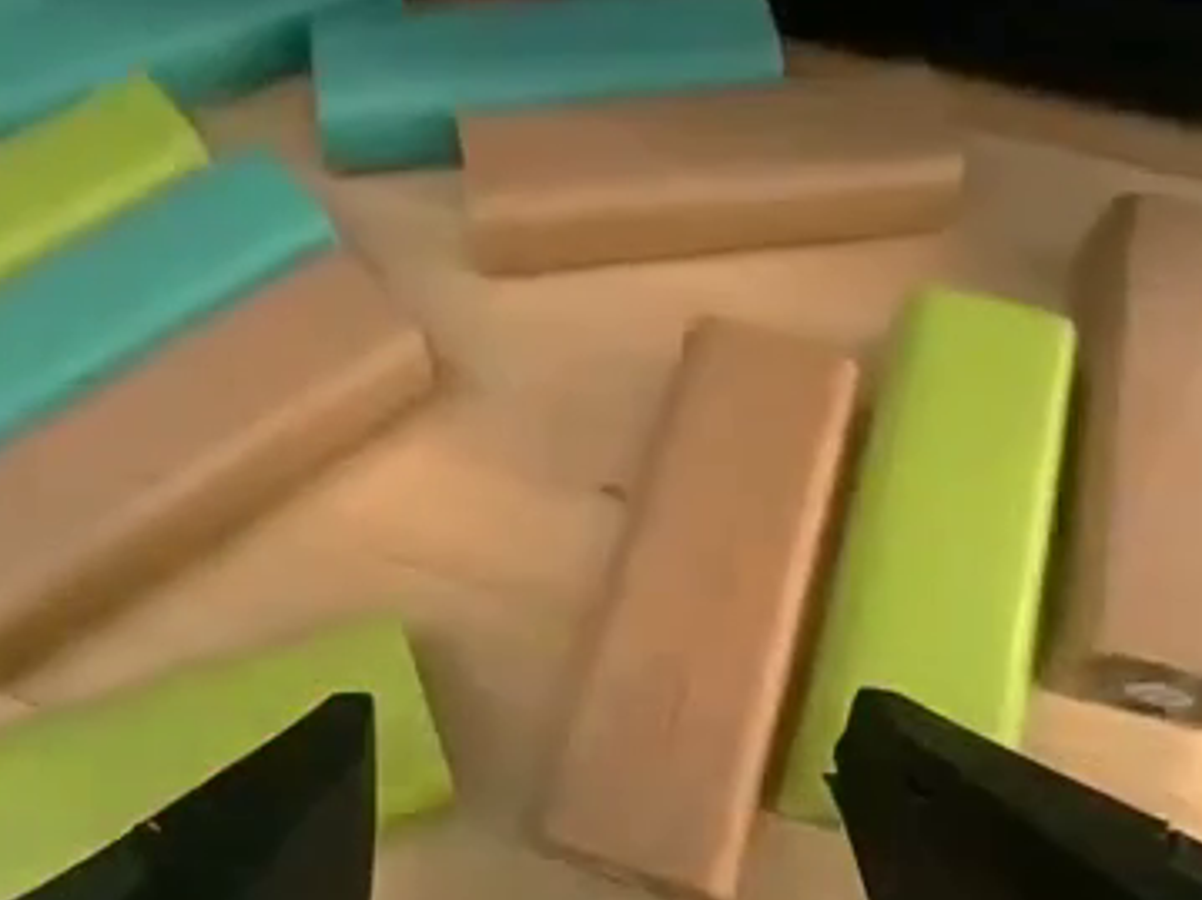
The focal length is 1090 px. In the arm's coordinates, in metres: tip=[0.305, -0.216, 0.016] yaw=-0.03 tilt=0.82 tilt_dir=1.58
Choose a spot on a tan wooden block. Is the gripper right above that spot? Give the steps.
Tan wooden block: at (674, 731)
Going straight down, the gripper lands at: (619, 776)
Gap right in the picture ≈ 0.006 m
Gap up in the picture ≈ 0.004 m
Picture right, in the arm's axes = (cos(yaw), sin(yaw)) = (cos(-0.03), sin(-0.03)) = (1.000, -0.030)
Picture up, in the arm's axes = (-sin(yaw), cos(yaw)) = (0.030, 1.000)
Move = gap right × picture right + gap up × picture up = 0.006 × (1.000, -0.030) + 0.004 × (0.030, 1.000) = (0.006, 0.004) m
Target = tip + move = (0.305, -0.216) + (0.006, 0.004) = (0.311, -0.212) m
Distance to move = √(0.006² + 0.004²) = 0.007 m
Lined up (within 0.02 m)? 0.007 < 0.02, so yes
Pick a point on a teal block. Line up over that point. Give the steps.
Teal block: at (41, 339)
Going straight down, the gripper lands at: (619, 776)
Gap right in the picture ≈ -0.078 m
Gap up in the picture ≈ 0.061 m
Picture right, in the arm's axes = (cos(yaw), sin(yaw)) = (cos(-0.03), sin(-0.03)) = (1.000, -0.030)
Picture up, in the arm's axes = (-sin(yaw), cos(yaw)) = (0.030, 1.000)
Move = gap right × picture right + gap up × picture up = -0.078 × (1.000, -0.030) + 0.061 × (0.030, 1.000) = (-0.076, 0.063) m
Target = tip + move = (0.305, -0.216) + (-0.076, 0.063) = (0.229, -0.153) m
Distance to move = √((-0.076)² + 0.063²) = 0.099 m
Lined up already (within 0.02 m)? 0.099 ≥ 0.02, so no
